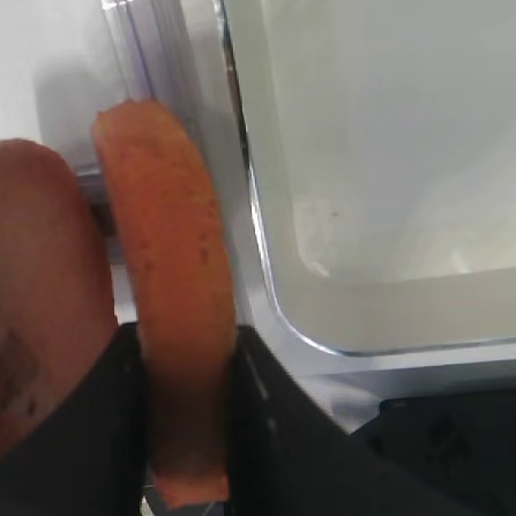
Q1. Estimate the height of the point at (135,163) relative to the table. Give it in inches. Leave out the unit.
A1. 3.2

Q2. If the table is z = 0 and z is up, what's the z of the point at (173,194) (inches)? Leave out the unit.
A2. 3.3

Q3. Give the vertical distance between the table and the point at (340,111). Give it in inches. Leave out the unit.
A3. 0.0

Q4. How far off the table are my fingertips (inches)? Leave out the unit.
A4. 3.0

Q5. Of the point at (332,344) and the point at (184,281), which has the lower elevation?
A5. point at (332,344)

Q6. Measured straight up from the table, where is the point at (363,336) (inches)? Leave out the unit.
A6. 0.8

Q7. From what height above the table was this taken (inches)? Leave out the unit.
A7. 6.5

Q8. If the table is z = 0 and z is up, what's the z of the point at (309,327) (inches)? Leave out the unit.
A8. 0.8

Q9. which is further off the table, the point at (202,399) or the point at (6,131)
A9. point at (202,399)

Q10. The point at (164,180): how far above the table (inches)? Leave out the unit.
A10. 3.2

